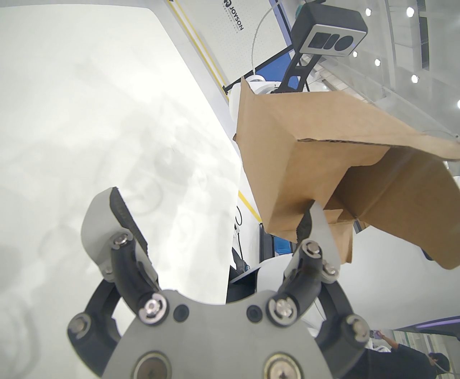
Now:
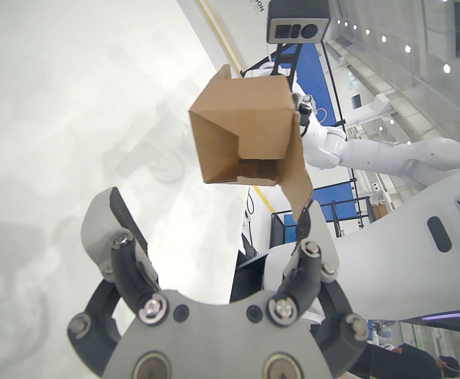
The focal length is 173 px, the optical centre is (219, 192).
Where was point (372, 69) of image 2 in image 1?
[345, 82]
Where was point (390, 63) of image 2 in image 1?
[362, 76]
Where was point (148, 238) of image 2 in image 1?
hidden
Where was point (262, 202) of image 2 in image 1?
[250, 212]
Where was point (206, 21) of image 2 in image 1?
[188, 39]
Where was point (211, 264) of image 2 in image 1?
[201, 288]
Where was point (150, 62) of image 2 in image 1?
[131, 81]
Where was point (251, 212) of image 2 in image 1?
[239, 223]
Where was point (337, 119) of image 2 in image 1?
hidden
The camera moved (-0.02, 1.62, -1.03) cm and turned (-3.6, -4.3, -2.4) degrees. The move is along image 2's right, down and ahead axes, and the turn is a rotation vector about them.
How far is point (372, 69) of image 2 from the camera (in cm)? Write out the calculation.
In image 1: (345, 82)
Lens distortion: too large to triangulate
Depth: about 435.9 cm
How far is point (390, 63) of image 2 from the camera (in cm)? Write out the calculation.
In image 1: (362, 76)
Lens distortion: too large to triangulate
Depth: about 383.6 cm
